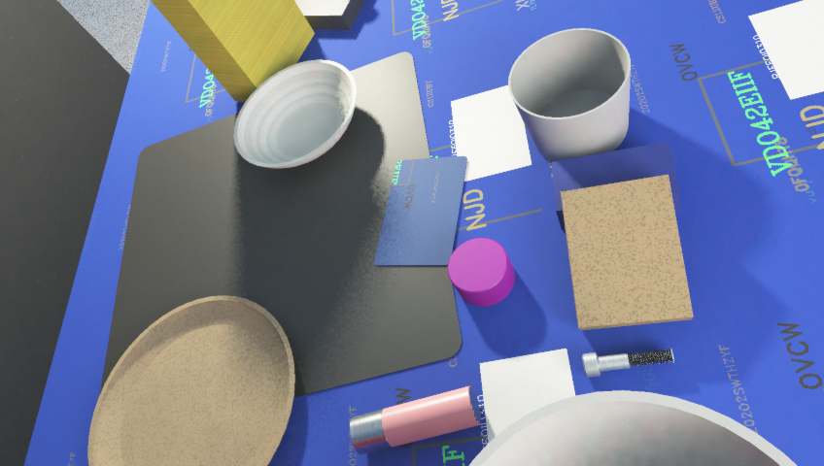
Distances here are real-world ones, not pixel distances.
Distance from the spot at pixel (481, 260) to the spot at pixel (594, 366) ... 8.8 cm
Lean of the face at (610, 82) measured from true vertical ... 5 degrees
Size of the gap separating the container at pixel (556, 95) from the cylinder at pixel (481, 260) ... 7.2 cm
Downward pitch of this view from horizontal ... 53 degrees
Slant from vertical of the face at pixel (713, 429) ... 1 degree
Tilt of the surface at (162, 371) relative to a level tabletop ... 0 degrees
